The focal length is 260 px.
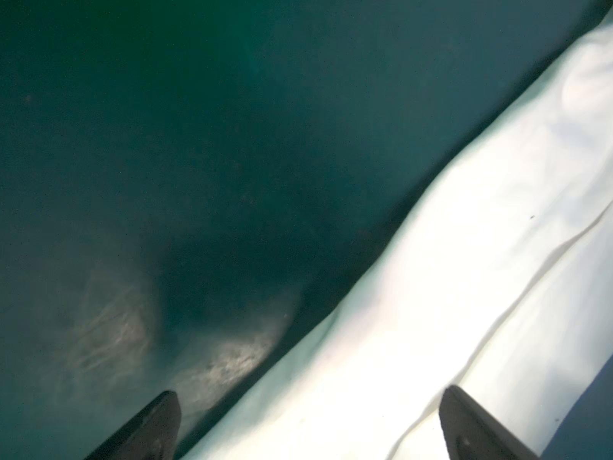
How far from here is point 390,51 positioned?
0.133 metres

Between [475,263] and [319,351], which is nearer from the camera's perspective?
[319,351]

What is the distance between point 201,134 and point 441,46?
0.437 ft

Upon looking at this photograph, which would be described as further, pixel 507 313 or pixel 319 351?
pixel 507 313

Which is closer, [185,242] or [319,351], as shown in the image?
[185,242]

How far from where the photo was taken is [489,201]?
16.0 centimetres

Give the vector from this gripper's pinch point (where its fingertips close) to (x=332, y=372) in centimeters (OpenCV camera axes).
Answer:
(1.5, 1.7, 4.3)

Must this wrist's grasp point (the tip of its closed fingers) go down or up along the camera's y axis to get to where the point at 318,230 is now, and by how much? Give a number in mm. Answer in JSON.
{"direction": "up", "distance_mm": 54}

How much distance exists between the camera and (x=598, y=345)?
213 millimetres

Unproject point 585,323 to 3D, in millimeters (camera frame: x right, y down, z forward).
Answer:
(224, 70, 203)

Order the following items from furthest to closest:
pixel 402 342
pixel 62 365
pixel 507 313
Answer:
pixel 507 313 → pixel 402 342 → pixel 62 365

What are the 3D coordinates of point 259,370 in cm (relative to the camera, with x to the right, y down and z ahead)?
(-2.4, 6.7, 12.7)

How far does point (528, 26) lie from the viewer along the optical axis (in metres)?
0.160

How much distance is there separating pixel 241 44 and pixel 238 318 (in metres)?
0.114

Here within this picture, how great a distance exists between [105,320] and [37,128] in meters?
0.072

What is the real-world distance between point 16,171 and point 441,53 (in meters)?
0.197

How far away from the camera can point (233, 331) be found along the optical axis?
4.76 inches

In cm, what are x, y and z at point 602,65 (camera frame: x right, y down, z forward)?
(20.0, -10.4, 17.9)

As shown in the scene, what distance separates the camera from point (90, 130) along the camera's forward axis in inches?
3.90

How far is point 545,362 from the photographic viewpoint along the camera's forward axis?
19.4 centimetres

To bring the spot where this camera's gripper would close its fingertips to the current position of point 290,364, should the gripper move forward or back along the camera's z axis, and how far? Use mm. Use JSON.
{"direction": "forward", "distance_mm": 38}

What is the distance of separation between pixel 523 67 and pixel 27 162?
10.03 inches

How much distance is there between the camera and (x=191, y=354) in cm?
11.6

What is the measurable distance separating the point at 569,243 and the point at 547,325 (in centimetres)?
5.8

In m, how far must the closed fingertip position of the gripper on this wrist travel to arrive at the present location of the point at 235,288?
0.051

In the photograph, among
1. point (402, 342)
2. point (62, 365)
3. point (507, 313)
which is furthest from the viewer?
point (507, 313)

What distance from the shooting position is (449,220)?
0.152 m
